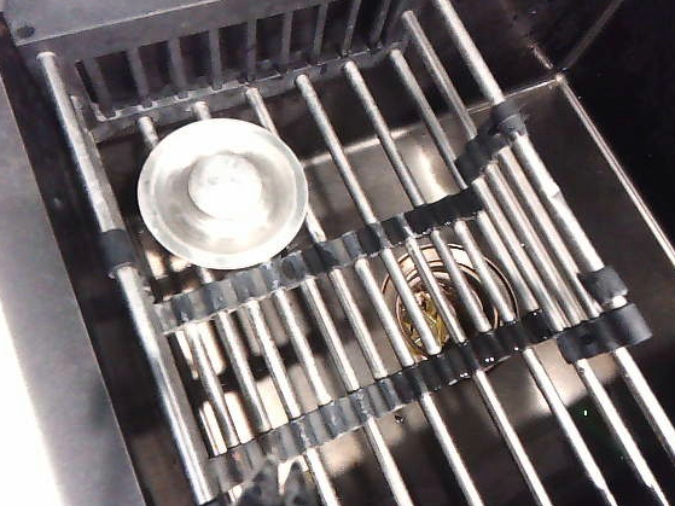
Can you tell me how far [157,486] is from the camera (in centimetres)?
19.4

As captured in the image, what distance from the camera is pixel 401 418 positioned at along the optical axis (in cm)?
37.3

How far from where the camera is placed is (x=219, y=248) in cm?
27.7

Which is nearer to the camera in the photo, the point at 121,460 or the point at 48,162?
the point at 121,460

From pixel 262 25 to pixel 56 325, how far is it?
0.181 metres

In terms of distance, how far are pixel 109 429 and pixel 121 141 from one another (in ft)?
0.582

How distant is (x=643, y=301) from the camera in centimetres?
46.9

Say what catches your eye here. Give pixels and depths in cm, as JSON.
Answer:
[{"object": "round steel plug", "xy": [222, 191], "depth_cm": 28.0}, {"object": "drain", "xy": [463, 295], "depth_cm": 30.3}, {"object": "slatted metal rack", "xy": [361, 274], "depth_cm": 29.7}]

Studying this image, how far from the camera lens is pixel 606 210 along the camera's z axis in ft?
1.623

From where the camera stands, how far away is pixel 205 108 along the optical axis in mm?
314

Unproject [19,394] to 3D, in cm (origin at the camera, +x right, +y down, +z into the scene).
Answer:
(-10.9, 4.9, 18.9)

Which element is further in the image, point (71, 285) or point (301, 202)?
point (301, 202)

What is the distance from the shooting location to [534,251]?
0.284m

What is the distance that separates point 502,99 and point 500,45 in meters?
0.204

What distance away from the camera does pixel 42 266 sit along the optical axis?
0.663ft

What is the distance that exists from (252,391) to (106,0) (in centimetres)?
19.0

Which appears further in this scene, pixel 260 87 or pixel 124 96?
pixel 260 87

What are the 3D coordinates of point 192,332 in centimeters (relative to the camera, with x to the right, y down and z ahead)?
(-7.2, 4.0, 27.2)
